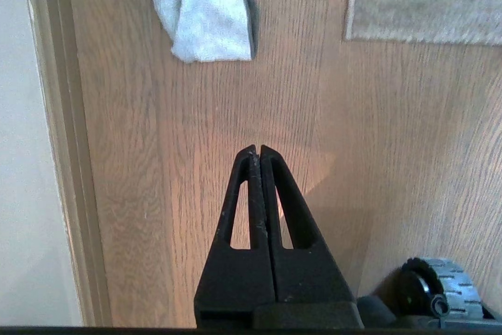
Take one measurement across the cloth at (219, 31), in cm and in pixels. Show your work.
Physical size ≈ 11.9 cm
Edge pixels: (166, 31), (252, 31)
Apparent size = 252 - 166 = 86 px
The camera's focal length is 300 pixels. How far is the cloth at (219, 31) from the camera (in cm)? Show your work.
Distance = focal length * physical size / apparent size = 300 * 11.9 / 86 = 41.5 cm
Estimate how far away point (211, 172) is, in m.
0.521
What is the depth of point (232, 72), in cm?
46.4
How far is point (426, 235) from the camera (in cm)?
54.7
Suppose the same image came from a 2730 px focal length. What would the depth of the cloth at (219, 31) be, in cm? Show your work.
Distance = focal length * physical size / apparent size = 2730 * 11.9 / 86 = 377.8 cm
